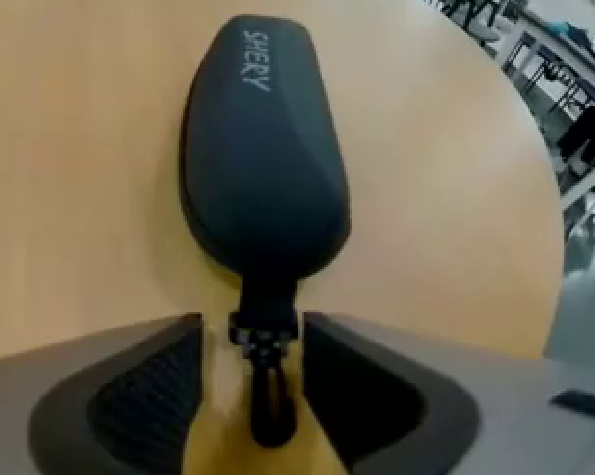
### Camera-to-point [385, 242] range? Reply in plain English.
Close to 153 millimeters.

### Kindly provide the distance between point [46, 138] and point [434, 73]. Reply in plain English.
My estimate is 334 millimeters.

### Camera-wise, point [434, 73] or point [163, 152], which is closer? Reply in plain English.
That's point [163, 152].

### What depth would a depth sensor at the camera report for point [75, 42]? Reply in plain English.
Somewhere near 158 millimeters.

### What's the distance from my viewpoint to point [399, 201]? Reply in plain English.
That's 168 millimeters.

